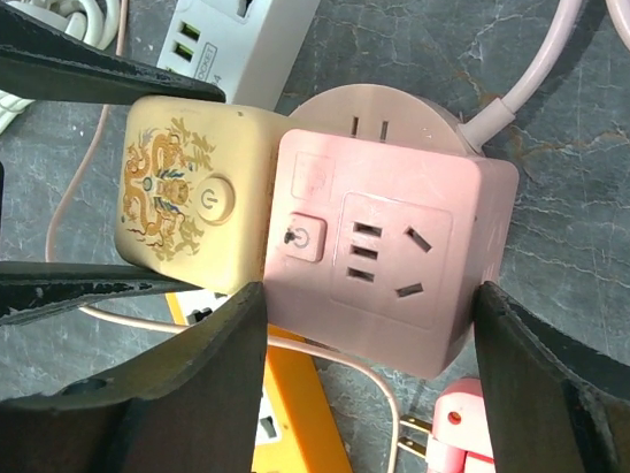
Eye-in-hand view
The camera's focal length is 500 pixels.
If the pink folding plug seen at (459, 447) swapped spots with whatever lies at the centre of the frame, would the centre item head left or right? right
Using a heat-style depth colormap where near is light and far is dark, would the pink cube adapter seen at (390, 246) or the pink folding plug seen at (459, 447) be the darker patch? Answer the pink cube adapter seen at (390, 246) or the pink folding plug seen at (459, 447). the pink folding plug
